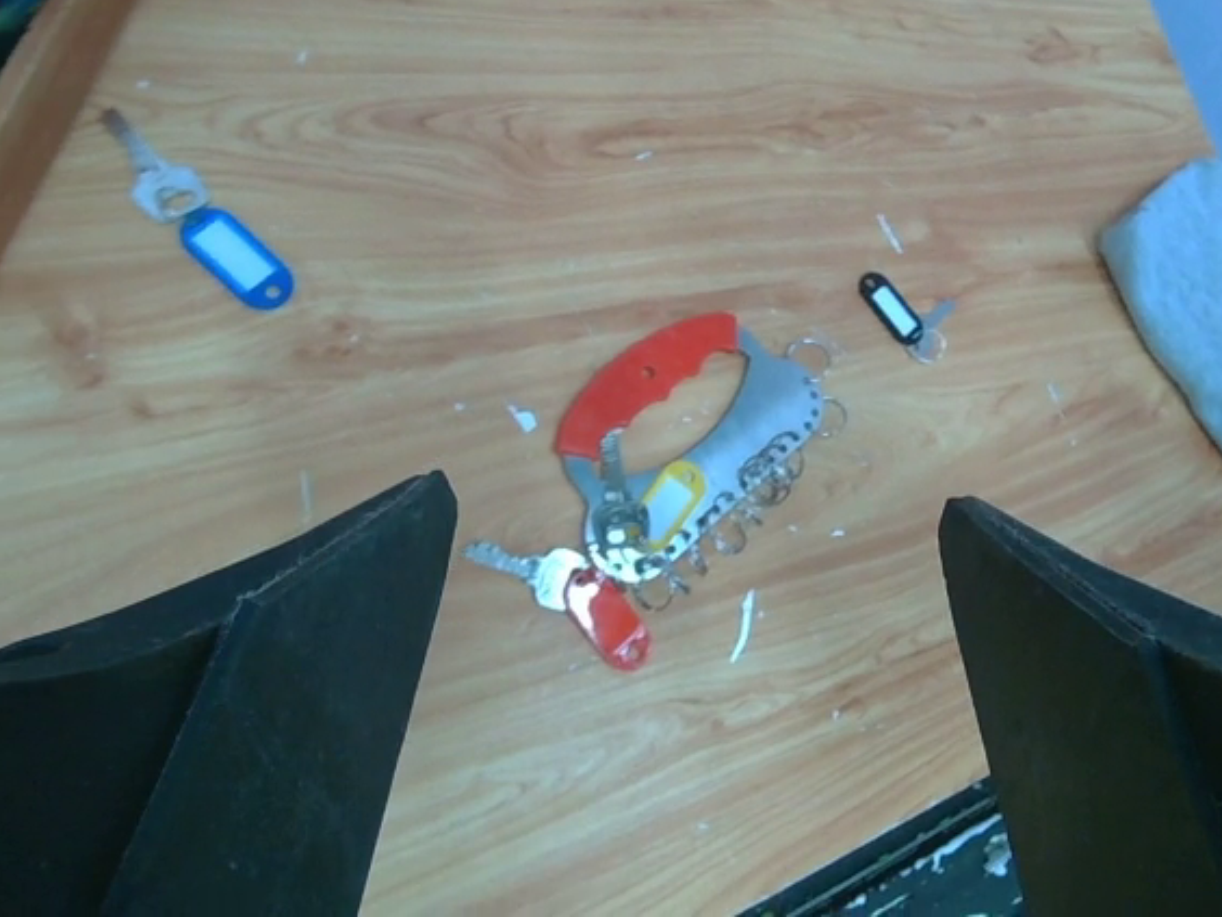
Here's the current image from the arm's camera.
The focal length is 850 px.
After a horizontal flip of the image, would the blue-tagged key located at x=170, y=191 sit on the right side of the red-headed key located at x=599, y=603?

Yes

Want the wooden tray located at x=40, y=92 farther from the image centre? Push it from which side, left or right?

Right

Suppose the wooden tray located at x=40, y=92 moved straight down the image without any sideways drift. Would it end up in the right half of the frame?

No

Would you be wrong to say the blue-tagged key located at x=170, y=191 is in neither the centre nor the right of the picture?

No

